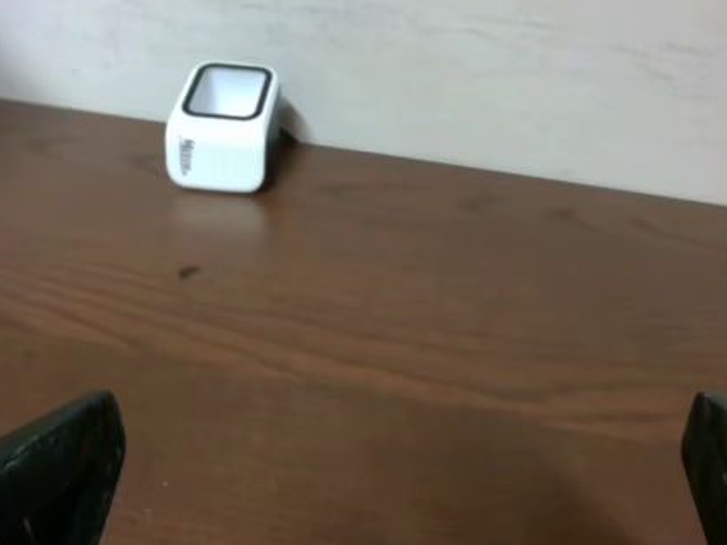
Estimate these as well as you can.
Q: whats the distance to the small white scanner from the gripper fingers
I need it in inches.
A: 17.2
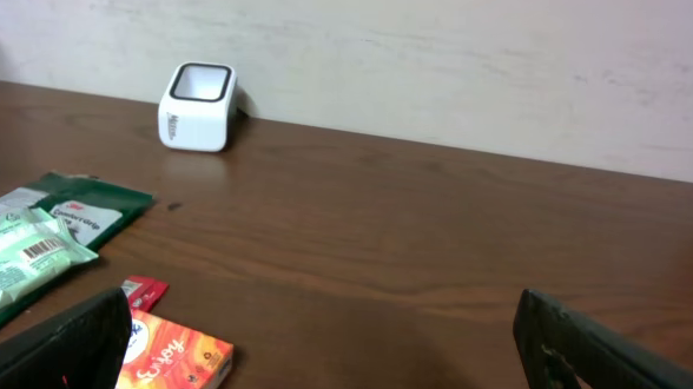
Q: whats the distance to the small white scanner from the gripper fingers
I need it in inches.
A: 17.2
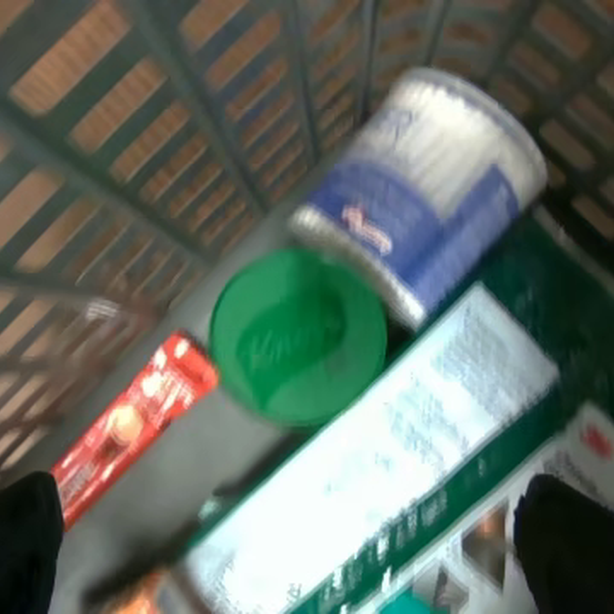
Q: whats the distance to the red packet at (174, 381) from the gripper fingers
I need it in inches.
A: 7.7
